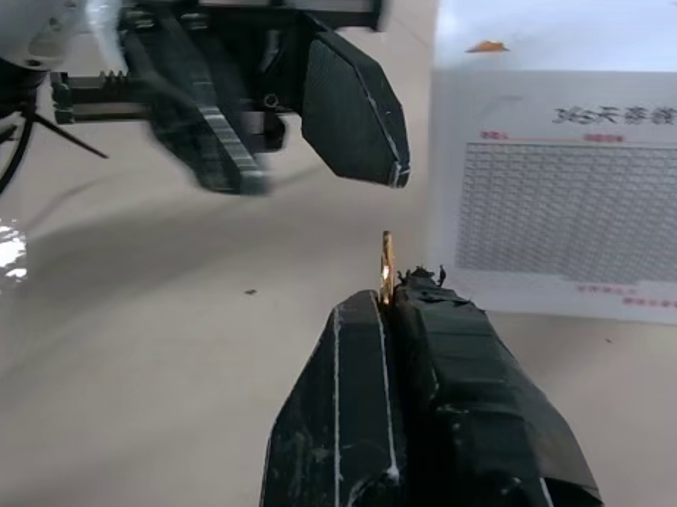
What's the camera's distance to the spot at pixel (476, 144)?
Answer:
247 mm
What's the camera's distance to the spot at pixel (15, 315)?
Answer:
334 mm
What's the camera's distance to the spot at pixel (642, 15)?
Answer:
235 mm
